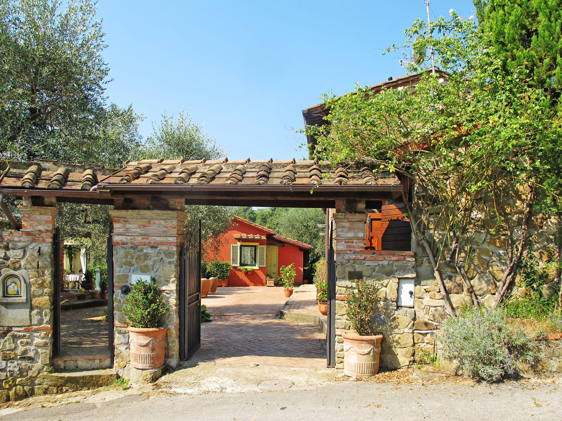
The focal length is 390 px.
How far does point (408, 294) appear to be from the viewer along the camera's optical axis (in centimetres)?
573

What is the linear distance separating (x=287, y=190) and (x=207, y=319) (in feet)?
21.8

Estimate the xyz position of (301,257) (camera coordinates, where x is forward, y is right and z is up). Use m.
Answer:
(24.44, 1.26, -2.95)

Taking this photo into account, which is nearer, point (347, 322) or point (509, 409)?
point (509, 409)

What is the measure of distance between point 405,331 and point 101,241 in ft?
29.5

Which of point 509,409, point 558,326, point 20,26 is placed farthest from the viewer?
point 20,26

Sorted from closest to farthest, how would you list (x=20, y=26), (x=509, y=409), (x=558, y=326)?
(x=509, y=409) → (x=558, y=326) → (x=20, y=26)

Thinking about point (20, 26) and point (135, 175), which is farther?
point (20, 26)

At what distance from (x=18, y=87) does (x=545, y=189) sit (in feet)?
32.0

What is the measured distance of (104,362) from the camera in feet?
19.5

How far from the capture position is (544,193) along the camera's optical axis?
566 centimetres

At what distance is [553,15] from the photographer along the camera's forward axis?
5.91m

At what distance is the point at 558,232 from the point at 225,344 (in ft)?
19.7

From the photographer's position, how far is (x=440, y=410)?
173 inches

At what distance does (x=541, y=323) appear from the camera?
210 inches

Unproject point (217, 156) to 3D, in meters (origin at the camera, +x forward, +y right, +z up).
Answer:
(12.84, -2.09, 1.79)

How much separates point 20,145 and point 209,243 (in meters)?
9.36

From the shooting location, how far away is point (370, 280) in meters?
5.71

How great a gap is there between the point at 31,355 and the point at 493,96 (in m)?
7.60

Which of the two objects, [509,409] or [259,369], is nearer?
[509,409]

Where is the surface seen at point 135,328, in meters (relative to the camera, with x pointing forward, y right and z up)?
(5.64, -2.10, -1.71)

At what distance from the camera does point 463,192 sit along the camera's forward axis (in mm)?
5848

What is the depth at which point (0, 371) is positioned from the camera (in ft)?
18.7
